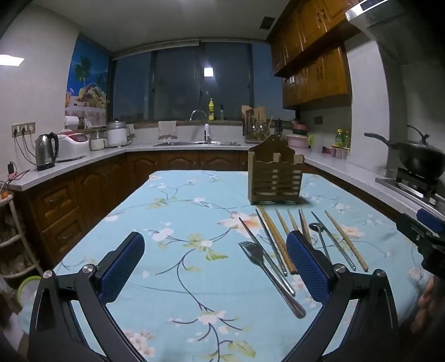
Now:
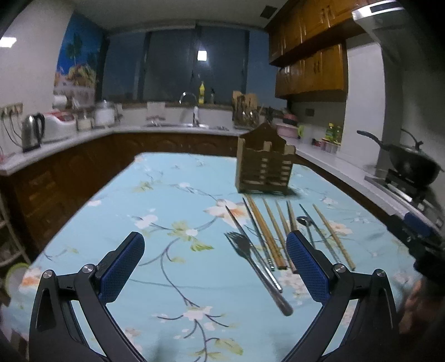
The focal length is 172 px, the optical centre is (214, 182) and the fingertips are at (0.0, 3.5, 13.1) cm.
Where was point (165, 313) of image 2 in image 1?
[180, 317]
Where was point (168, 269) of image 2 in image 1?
[184, 278]
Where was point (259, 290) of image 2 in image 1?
[273, 294]
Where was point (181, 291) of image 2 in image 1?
[196, 298]
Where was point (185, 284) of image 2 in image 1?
[201, 290]
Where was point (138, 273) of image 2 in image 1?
[154, 280]
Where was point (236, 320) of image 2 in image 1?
[249, 323]
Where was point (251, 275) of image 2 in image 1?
[265, 281]
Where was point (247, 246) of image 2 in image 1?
[260, 253]
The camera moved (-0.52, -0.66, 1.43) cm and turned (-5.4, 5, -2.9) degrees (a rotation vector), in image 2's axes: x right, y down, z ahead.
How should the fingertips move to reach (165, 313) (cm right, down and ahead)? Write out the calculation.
In image 1: (180, 317)
Lens distortion: large, but it mostly cancels out here
Corrected for the turn = (180, 317) rotated by (5.4, -5, 2.9) degrees = (161, 293)
Shift in y = 293 - 313 = -20 px
Pixels from centre = 293 - 182 = 111 px
Depth = (focal length * move down - pixels from centre * move ahead) / shift = (172 * (-0.66) - 111 * 1.43) / (-20) = (-113.52 - 158.73) / (-20) = -272.25 / (-20) = 13.6 cm
Right of the camera ≈ -5.1 cm
Down from the camera ≈ 13.6 cm
From the fingertips = (right, down, depth) - fingertips = (-5.1, 13.6, 13.6) - (0.0, 3.5, 13.1) = (-5.1, 10.1, 0.5) cm
Between the fingers? no
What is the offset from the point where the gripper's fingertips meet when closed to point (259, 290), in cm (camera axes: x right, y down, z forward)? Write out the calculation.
In image 1: (273, 294)
Lens distortion: too large to triangulate
Estimated depth ≈ 17.9 cm
Right of the camera ≈ 5.6 cm
Down from the camera ≈ 13.4 cm
From the fingertips = (right, down, depth) - fingertips = (5.6, 13.4, 17.9) - (0.0, 3.5, 13.1) = (5.6, 9.9, 4.8) cm
Between the fingers? no
